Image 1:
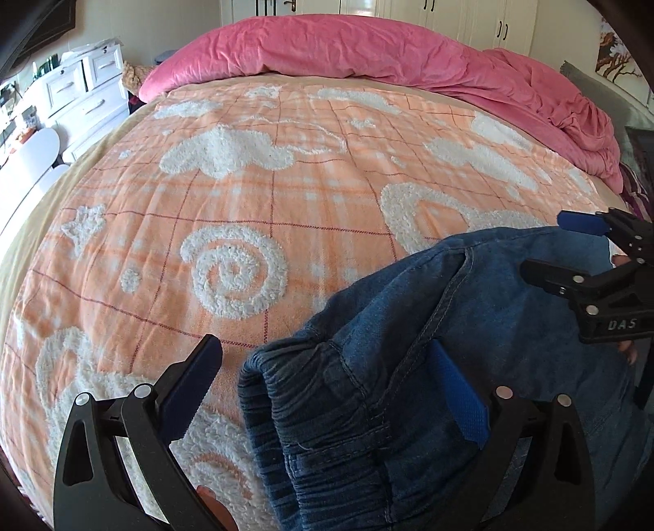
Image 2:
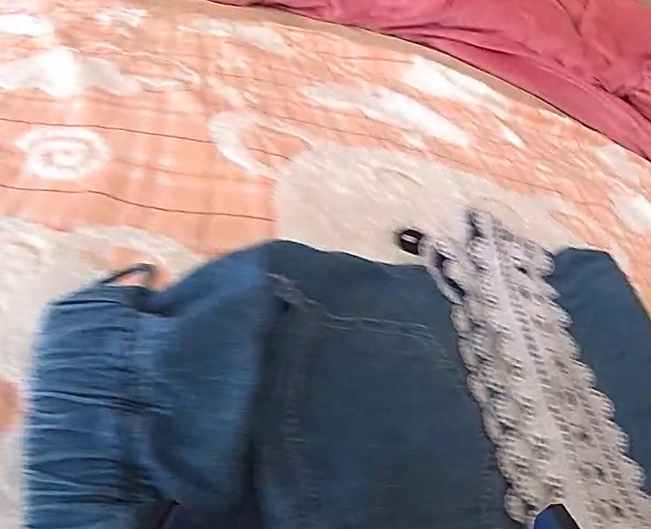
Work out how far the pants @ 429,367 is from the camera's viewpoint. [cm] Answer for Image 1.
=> about 9.8 cm
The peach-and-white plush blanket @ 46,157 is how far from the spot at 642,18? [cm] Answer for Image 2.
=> about 116.1 cm
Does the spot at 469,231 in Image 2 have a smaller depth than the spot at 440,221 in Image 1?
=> no
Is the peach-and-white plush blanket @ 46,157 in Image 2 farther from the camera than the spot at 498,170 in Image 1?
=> yes
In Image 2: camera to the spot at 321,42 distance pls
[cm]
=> about 63.1 cm
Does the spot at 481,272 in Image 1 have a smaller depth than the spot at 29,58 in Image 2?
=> yes
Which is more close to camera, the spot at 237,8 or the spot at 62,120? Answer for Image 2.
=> the spot at 62,120
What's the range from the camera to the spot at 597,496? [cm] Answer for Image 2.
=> about 18.4 cm
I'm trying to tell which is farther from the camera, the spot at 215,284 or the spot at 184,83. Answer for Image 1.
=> the spot at 184,83
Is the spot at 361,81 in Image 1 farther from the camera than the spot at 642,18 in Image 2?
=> no
